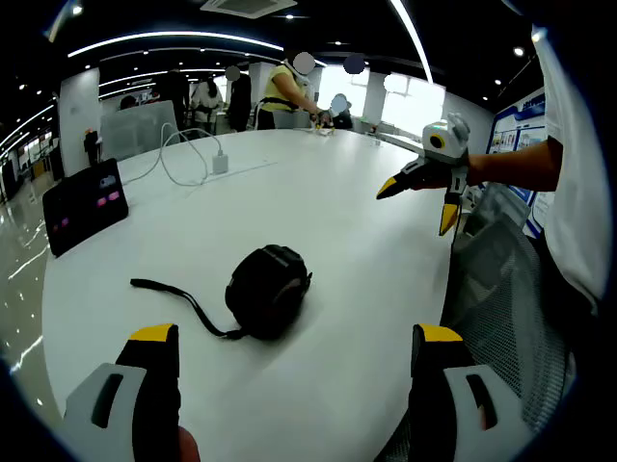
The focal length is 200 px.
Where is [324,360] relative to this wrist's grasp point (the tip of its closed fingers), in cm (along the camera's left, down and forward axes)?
(-2.0, 7.6, 6.9)

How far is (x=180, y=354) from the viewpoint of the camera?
158 millimetres

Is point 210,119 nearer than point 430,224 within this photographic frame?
No

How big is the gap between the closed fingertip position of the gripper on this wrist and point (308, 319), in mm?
118

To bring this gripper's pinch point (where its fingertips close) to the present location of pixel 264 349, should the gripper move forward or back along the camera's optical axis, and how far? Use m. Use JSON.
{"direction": "forward", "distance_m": 0.071}

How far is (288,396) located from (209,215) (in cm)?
33.6

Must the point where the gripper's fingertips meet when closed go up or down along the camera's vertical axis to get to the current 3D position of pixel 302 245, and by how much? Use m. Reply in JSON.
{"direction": "up", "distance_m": 0.038}

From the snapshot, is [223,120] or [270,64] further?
[270,64]

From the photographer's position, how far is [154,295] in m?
0.207

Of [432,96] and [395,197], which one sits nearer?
[395,197]

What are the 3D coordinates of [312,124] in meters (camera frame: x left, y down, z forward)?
(-0.095, -0.975, 1.642)

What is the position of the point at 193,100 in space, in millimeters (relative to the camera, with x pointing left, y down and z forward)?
(1523, -1858, 2096)

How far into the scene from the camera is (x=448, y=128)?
219 mm

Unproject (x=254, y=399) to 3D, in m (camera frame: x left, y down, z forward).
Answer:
(0.045, 0.157, 0.140)

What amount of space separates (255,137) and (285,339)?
1.085 meters

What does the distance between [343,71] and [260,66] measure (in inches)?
99.49

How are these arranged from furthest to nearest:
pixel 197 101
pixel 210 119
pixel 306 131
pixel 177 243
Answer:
pixel 210 119 → pixel 197 101 → pixel 306 131 → pixel 177 243

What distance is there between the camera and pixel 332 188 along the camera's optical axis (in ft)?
1.789

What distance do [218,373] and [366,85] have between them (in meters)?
6.351

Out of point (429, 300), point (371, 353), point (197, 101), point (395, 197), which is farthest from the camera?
point (197, 101)

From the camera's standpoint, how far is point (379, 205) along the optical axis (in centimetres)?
49.9

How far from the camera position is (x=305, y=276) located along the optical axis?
20.4 cm

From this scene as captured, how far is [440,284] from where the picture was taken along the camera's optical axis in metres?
0.287

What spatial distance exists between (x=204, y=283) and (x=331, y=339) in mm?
174

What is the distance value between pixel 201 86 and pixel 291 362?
10.464 feet

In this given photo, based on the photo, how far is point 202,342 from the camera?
0.583ft

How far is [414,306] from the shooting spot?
0.249 meters
